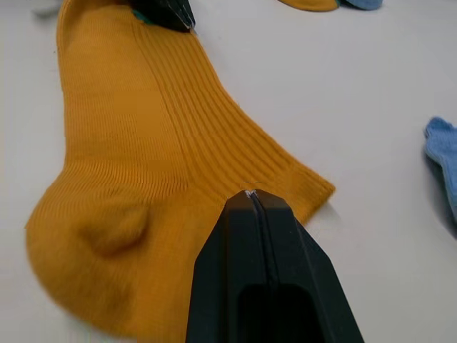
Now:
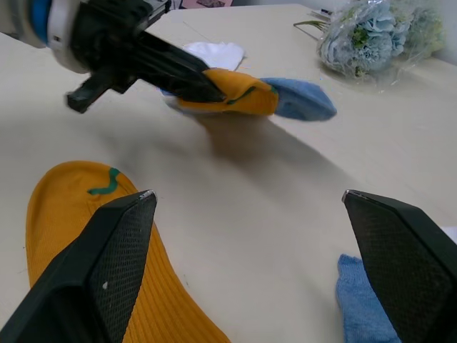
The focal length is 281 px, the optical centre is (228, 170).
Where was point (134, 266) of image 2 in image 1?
on the gripper
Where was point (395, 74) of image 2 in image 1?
out of view
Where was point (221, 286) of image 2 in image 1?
[283, 124]
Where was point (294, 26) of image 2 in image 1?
out of view
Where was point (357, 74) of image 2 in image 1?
out of view
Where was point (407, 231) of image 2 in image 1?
on the gripper
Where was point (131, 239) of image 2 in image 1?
on the gripper
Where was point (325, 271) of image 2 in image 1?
[409, 135]
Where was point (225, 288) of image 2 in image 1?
[289, 126]
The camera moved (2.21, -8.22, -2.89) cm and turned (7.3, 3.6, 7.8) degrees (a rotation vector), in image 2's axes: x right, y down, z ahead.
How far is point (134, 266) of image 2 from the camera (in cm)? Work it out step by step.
In image 1: it moves with the camera, so can't triangulate
Depth ≈ 8.0 cm
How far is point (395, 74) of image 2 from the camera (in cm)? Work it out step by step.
In image 1: out of view, so can't triangulate
Depth ≈ 46.4 cm
